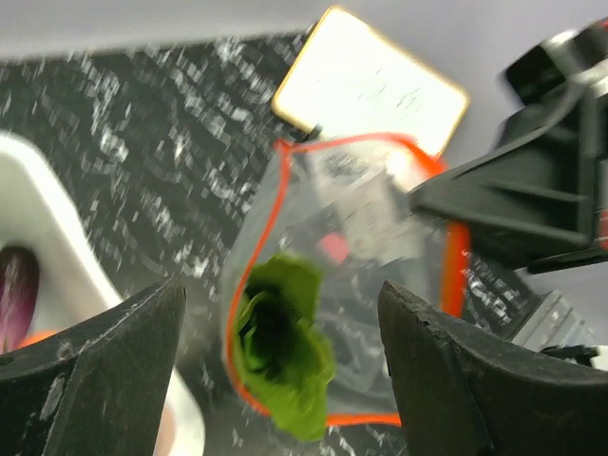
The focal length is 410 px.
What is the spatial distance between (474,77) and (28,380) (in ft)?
2.734

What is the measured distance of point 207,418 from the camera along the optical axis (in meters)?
0.417

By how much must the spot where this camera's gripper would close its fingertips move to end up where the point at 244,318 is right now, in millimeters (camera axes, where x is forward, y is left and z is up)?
(69, 23, -28)

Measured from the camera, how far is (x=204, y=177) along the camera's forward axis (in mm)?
578

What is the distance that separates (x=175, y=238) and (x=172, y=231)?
0.44 inches

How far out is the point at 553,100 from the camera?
0.780 feet

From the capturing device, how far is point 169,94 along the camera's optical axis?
0.633 metres

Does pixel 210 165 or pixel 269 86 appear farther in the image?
pixel 269 86

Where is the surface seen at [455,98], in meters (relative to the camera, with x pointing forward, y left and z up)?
(0.738, -0.267, 0.229)

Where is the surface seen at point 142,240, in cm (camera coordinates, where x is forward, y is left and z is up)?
(48.7, 19.6, -1.5)

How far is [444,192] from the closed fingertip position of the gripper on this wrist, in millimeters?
99

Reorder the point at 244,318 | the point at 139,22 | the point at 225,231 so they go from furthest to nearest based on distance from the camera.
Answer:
the point at 139,22, the point at 225,231, the point at 244,318

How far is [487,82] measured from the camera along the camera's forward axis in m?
0.742

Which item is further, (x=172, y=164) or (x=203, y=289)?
(x=172, y=164)

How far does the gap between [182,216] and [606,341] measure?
77.8 centimetres

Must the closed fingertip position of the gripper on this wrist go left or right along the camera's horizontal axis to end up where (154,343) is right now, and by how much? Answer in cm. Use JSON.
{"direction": "left", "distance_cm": 3.3}

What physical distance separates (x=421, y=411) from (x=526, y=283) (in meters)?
0.781

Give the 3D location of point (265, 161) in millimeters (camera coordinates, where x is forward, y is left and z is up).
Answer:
(645, 61, 105)

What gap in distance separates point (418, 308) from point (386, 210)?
4.31 inches

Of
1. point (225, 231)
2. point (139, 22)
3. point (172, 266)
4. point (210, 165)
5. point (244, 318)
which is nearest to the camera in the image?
point (244, 318)

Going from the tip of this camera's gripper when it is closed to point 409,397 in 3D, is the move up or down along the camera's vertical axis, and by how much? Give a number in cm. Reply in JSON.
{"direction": "down", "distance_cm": 2.5}

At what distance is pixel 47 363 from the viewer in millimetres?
69

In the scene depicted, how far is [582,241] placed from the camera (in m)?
0.196

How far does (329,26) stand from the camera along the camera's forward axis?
0.697 meters

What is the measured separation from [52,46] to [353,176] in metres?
0.578

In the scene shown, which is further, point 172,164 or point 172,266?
point 172,164

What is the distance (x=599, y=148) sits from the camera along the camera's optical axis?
217 millimetres
